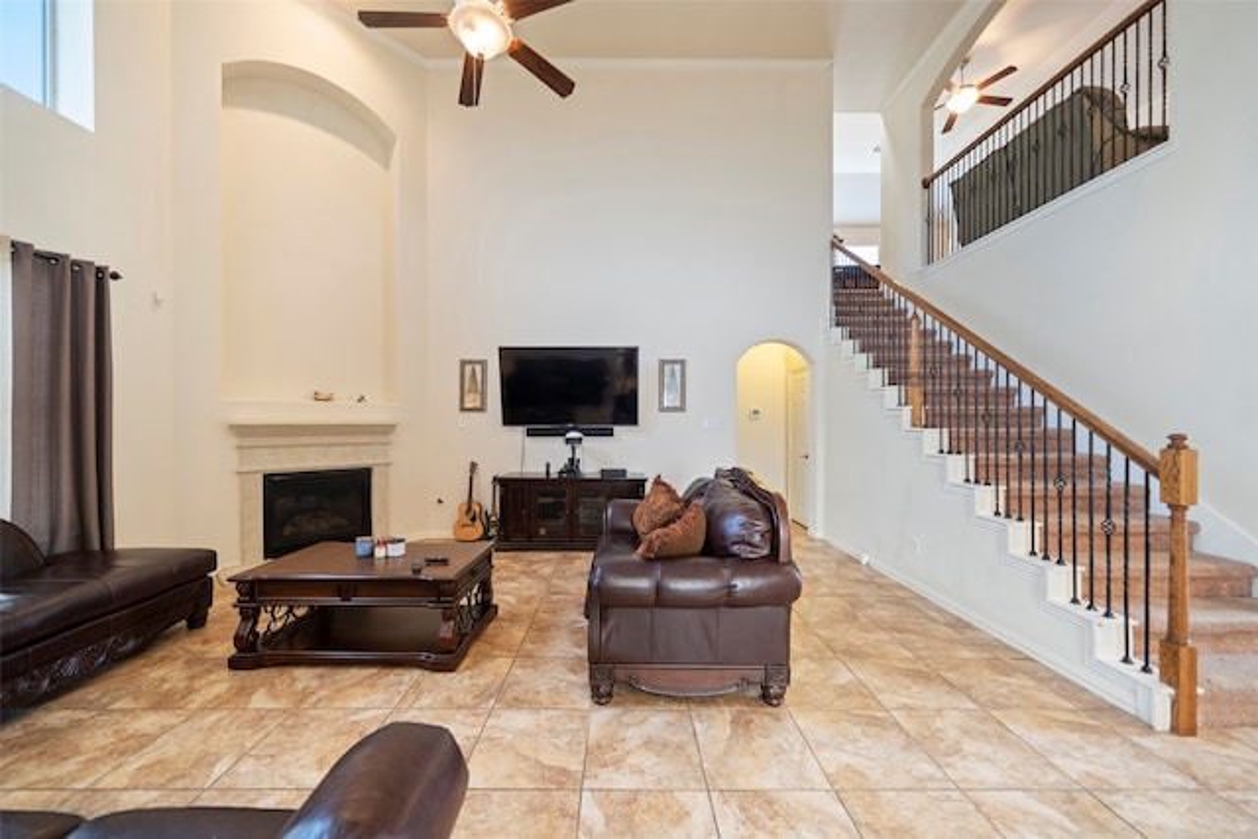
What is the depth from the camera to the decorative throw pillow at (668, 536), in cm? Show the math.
Edge pixels: (637, 555), (704, 509)
True span across the view ≈ 37.7 cm
Apparent span = √((704 - 637)² + (555 - 509)²) = 81 px
Focal length ≈ 550 px
Depth = focal length × true span / apparent span = 550 × 37.7 / 81 = 256.0 cm
